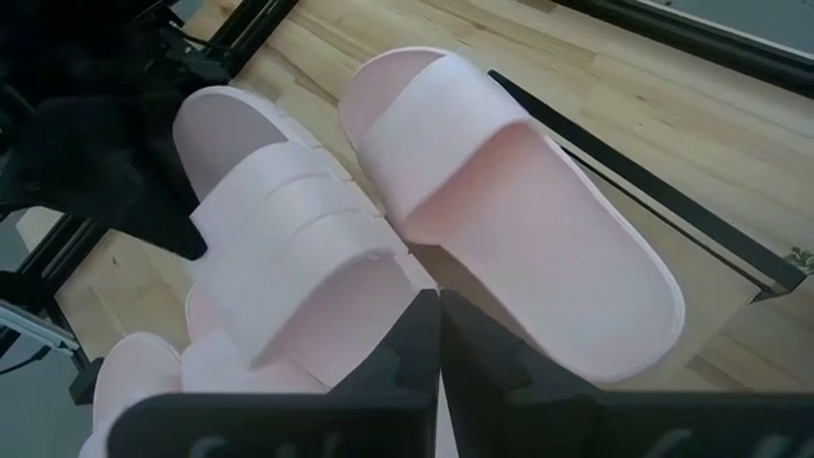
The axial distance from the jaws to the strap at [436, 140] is 15.1 cm.
